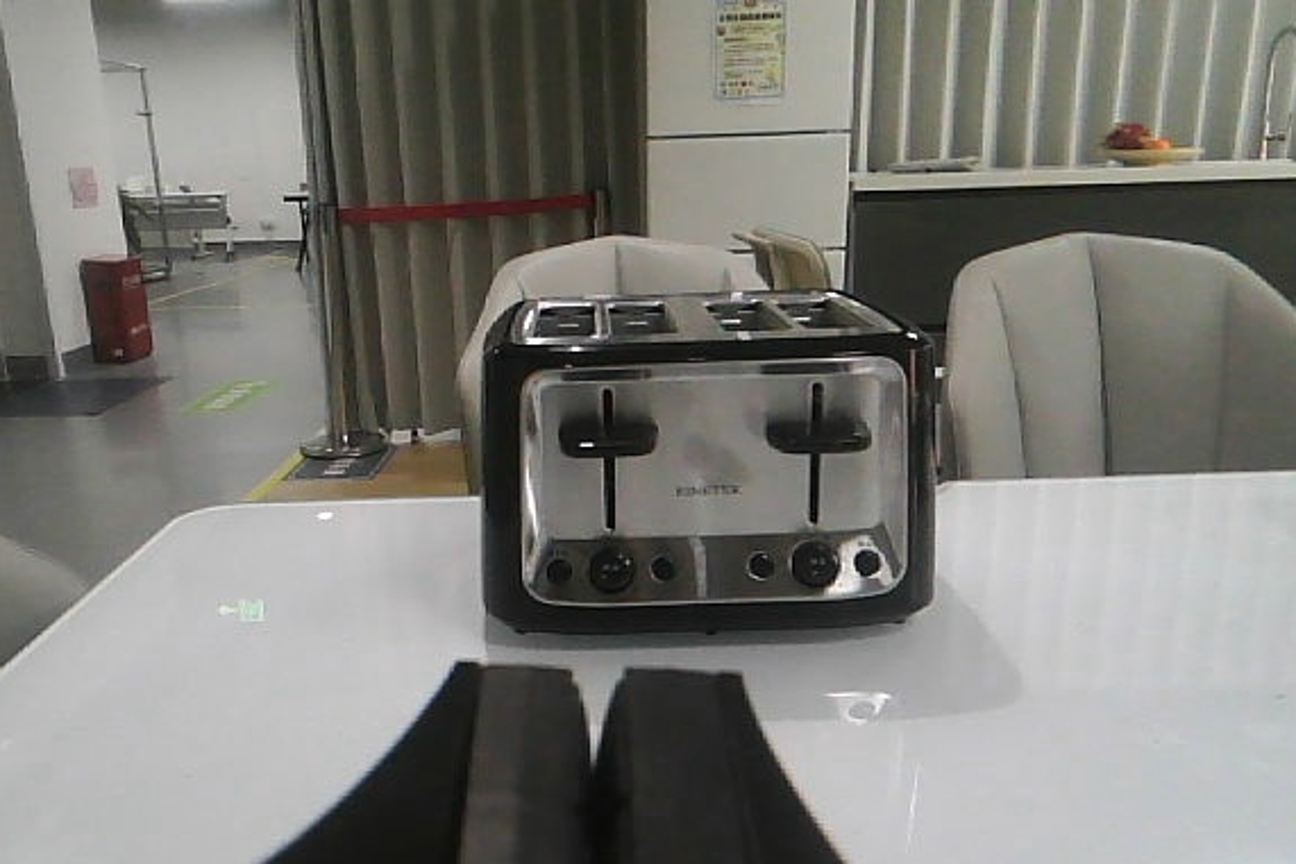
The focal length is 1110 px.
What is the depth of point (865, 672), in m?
0.607
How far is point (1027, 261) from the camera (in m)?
1.419
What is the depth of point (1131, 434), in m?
1.425
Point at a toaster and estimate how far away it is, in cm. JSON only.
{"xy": [711, 463], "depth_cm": 62.0}
